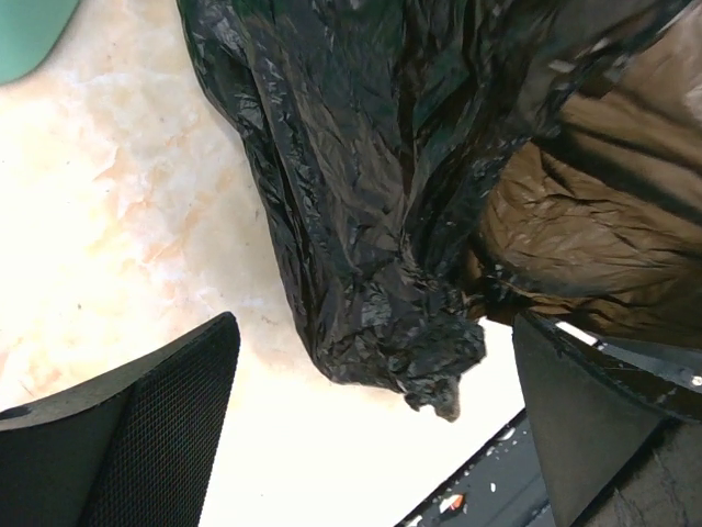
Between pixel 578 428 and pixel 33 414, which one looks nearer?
pixel 33 414

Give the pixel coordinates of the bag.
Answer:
[364, 198]

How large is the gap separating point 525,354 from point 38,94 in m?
0.324

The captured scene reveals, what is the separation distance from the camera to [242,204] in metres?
0.323

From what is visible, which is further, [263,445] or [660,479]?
[263,445]

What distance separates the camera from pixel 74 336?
0.298 metres

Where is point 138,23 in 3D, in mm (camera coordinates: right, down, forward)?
(-139, -158, 317)

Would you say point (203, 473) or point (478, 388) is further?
point (478, 388)

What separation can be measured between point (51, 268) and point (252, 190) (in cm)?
13.1

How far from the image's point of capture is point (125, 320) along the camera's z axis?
304 mm

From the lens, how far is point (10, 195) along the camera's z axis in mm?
296

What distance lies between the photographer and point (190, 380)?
0.368 feet

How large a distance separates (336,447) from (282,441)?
37 mm

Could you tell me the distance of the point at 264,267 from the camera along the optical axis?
0.323 m

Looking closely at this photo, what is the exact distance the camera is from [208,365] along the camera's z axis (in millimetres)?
124

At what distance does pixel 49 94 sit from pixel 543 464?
13.35 inches

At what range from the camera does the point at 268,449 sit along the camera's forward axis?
0.316 m

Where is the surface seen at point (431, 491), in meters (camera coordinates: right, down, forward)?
(0.058, 0.163, 0.336)
